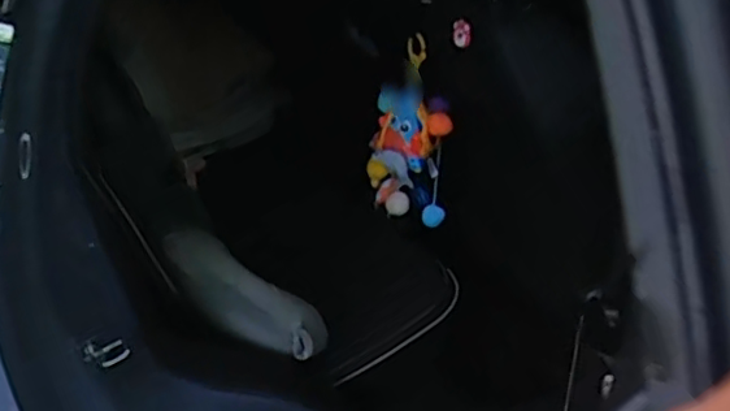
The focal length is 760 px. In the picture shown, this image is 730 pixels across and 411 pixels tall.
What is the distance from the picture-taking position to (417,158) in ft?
4.799

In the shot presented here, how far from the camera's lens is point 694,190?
0.911 ft

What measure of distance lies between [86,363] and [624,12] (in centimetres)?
67.0

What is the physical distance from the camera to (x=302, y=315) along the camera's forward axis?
1.126 meters

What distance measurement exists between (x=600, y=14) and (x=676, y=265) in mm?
104

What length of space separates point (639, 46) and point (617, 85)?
0.70 inches

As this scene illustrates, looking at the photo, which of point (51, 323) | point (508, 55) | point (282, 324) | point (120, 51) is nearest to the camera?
point (51, 323)

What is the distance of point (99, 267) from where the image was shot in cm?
81.7

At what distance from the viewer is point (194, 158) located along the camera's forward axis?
1.808m

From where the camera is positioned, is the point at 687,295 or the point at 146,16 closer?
the point at 687,295

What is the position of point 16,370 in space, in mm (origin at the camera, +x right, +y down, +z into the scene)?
(-309, 145, 675)

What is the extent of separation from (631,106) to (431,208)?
51.75 inches

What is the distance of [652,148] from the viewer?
0.961ft

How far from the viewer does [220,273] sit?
1.092m

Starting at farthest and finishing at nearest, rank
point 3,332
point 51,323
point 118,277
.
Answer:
point 118,277 → point 51,323 → point 3,332

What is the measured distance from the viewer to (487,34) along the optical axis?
4.449 ft

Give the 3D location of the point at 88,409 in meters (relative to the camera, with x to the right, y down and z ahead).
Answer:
(-0.279, 0.206, 0.771)

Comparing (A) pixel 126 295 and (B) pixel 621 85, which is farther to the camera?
(A) pixel 126 295

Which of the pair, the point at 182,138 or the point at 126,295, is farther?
the point at 182,138

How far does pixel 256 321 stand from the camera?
1092 mm

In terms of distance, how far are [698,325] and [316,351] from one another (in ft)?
2.899

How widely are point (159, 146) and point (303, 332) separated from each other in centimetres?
47.8

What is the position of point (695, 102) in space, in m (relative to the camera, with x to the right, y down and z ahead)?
(0.114, -0.036, 0.263)
